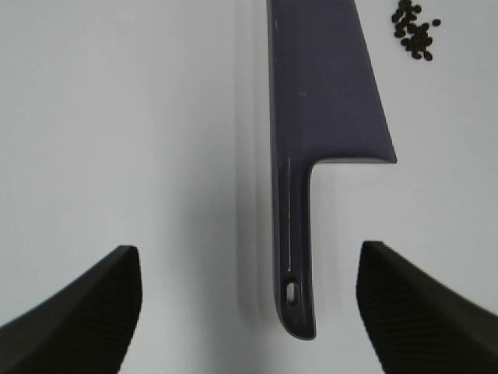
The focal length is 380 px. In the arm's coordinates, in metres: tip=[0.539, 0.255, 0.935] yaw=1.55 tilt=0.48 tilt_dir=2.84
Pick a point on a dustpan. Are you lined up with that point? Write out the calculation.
Dustpan: at (327, 93)
Going straight down, the gripper lands at: (206, 229)
Offset right in the image ≈ 0.110 m
Offset up in the image ≈ 0.127 m
Image right, in the arm's axes = (cos(yaw), sin(yaw)) = (cos(1.55), sin(1.55)) = (0.021, 1.000)
Image up, in the arm's axes = (-sin(yaw), cos(yaw)) = (-1.000, 0.021)
Move = offset right × image right + offset up × image up = 0.110 × (0.021, 1.000) + 0.127 × (-1.000, 0.021) = (-0.125, 0.113) m
Target = tip + move = (0.539, 0.255) + (-0.125, 0.113) = (0.414, 0.368) m
Distance to move = √((-0.125)² + 0.113²) = 0.169 m
Lined up (within 0.02 m)? 0.169 ≥ 0.02, so no
